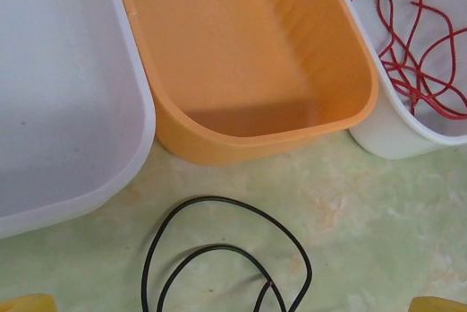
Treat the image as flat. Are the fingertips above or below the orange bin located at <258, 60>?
below
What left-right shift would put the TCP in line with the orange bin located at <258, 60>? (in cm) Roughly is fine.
2 centimetres right
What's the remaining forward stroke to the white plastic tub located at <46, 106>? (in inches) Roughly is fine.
approximately 6 inches
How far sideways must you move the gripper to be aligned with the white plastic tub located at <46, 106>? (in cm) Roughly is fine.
12 centimetres left
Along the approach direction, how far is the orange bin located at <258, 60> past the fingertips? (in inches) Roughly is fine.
approximately 9 inches
